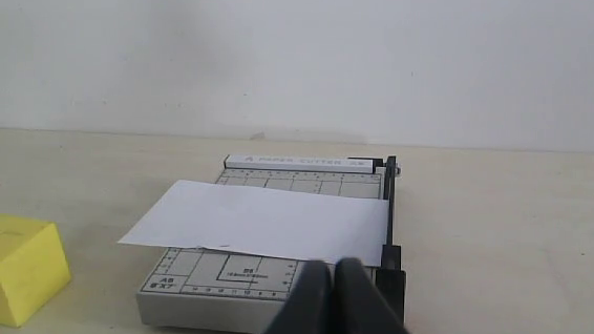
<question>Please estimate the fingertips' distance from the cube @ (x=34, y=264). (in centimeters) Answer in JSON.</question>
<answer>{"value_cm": 39.1}</answer>
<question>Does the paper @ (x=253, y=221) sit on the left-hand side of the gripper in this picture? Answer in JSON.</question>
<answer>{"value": true}</answer>
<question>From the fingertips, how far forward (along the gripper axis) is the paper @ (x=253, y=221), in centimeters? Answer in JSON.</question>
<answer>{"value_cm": 32.5}</answer>
